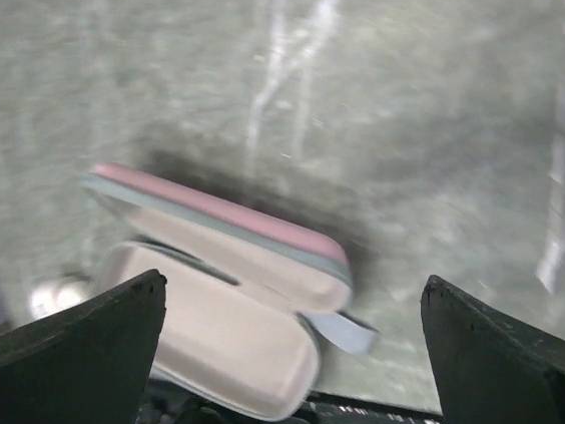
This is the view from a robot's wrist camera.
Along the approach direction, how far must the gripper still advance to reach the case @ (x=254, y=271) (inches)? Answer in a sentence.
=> The approach-axis offset between the TCP and the case @ (x=254, y=271) is 3.6 in.
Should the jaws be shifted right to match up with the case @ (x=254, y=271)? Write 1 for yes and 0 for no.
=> 0
